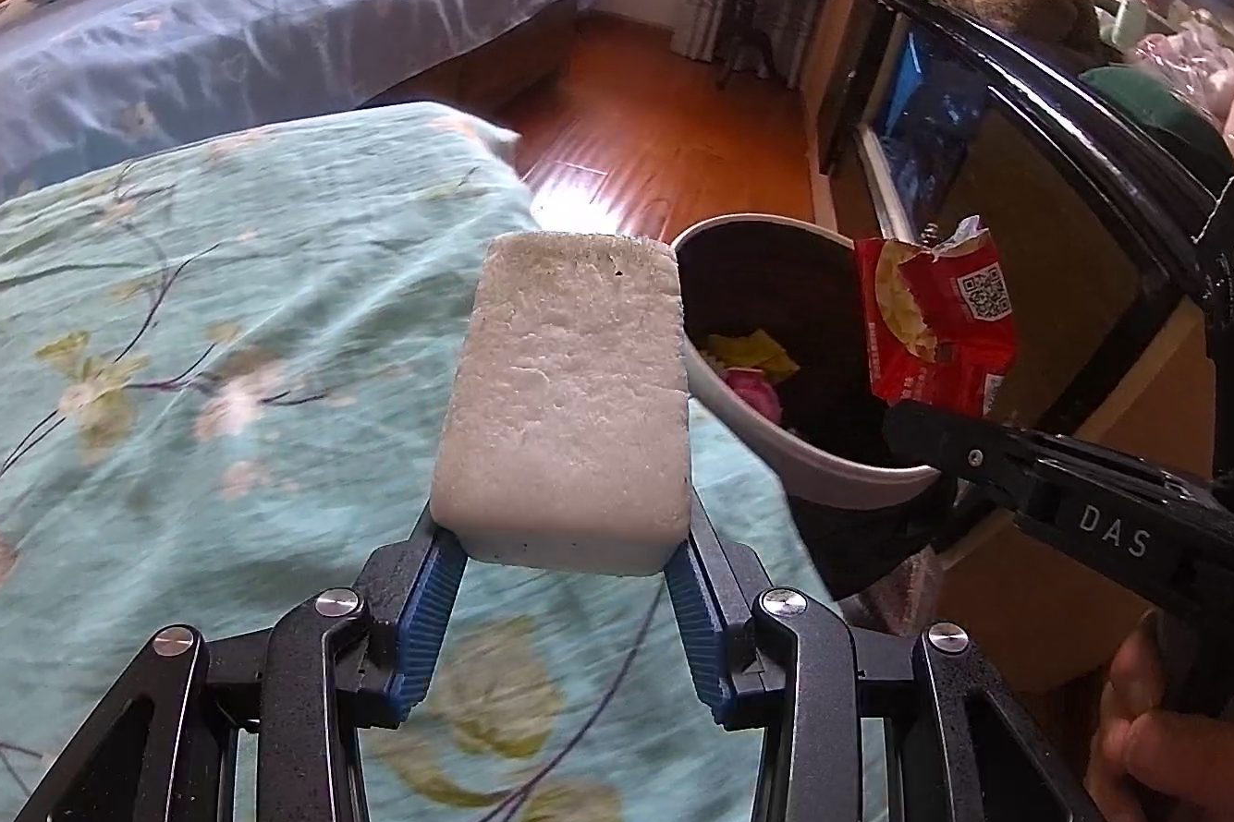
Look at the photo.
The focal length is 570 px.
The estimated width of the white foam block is 46 mm.
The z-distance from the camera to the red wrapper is 148 mm.
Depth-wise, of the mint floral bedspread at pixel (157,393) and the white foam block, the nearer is the white foam block.
